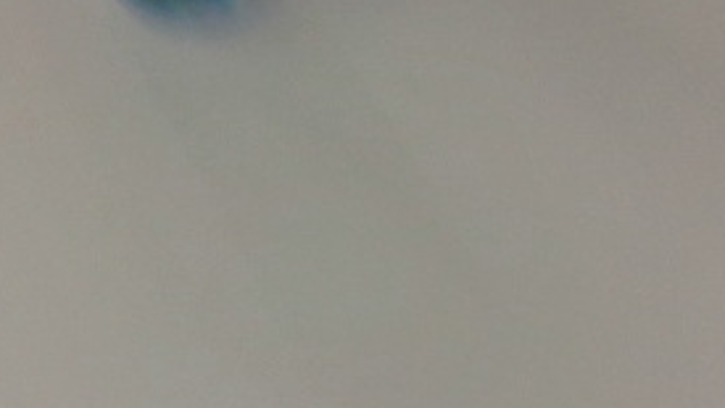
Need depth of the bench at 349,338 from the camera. 15.0 in.
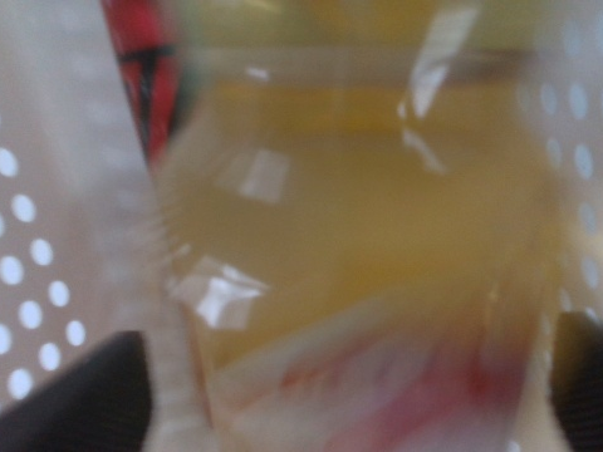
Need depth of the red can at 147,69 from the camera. 9.8 in.
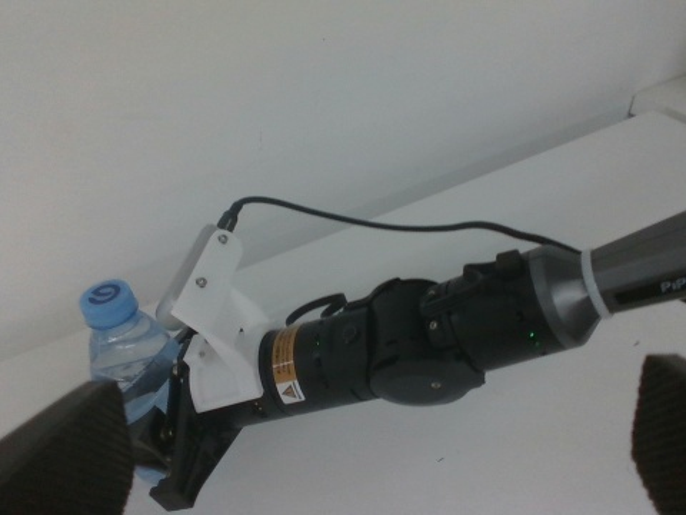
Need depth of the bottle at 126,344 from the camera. 15.5 in.
